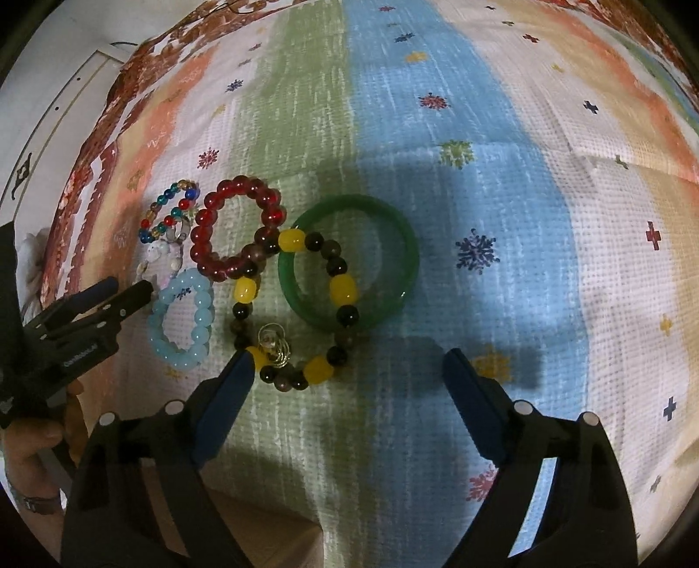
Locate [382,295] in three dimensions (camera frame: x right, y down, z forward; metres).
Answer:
(0.016, 0.006, 0.130)

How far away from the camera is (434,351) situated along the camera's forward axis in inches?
4.58

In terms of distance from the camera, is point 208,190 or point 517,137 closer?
point 517,137

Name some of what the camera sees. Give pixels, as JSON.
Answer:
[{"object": "red bracelet", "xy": [205, 227]}, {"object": "yellow-and-dark bead bracelet", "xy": [245, 291]}, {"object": "green bangle", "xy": [393, 236]}]

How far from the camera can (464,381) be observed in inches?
3.43

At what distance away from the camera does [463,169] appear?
0.433 ft

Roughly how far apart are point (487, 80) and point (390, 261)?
169mm

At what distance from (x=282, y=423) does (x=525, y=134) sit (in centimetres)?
22.7

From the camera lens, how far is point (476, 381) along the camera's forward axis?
8.1 cm

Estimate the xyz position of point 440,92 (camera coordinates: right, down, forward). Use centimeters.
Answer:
(6.5, -13.7, 15.0)

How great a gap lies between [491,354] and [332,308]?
81 millimetres

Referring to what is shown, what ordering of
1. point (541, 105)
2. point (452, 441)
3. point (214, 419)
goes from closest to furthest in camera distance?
point (214, 419) < point (452, 441) < point (541, 105)

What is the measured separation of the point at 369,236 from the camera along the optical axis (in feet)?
0.45

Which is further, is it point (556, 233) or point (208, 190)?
point (208, 190)

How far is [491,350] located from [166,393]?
0.21 meters

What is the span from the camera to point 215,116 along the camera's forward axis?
20.9 centimetres

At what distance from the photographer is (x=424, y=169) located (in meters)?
0.14

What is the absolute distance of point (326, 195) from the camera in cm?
15.1
